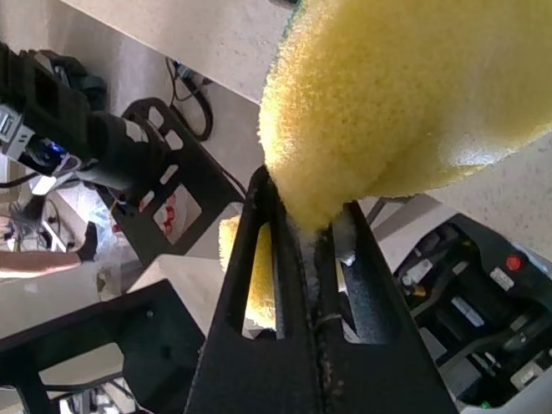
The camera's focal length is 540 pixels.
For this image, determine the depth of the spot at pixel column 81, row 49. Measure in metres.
2.331 metres.
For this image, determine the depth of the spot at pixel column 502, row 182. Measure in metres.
0.394 metres.
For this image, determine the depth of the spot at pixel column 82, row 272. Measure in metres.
2.160 metres.
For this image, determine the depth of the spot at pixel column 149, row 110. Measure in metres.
0.714 metres.
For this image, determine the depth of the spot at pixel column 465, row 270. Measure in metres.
1.122 metres.
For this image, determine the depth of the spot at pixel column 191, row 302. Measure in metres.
0.343 metres.
